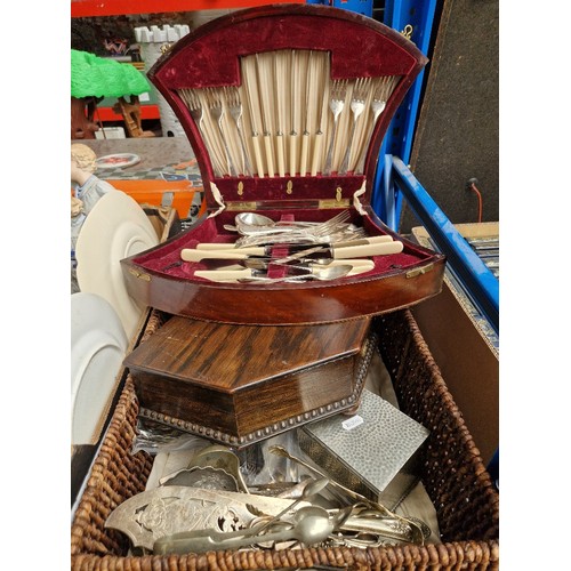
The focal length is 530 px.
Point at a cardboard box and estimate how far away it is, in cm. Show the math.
Position in the image: (465, 348)
Edges: (421, 227), (488, 460)
Apparent size = √((488 - 421)² + (460 - 227)²) = 242 px
Actual size ≈ 36.0 cm
Depth = focal length · actual size / apparent size = 530 · 36.0 / 242 = 78.8 cm
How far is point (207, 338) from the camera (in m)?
0.73
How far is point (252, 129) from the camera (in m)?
0.95
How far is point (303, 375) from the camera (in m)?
0.67
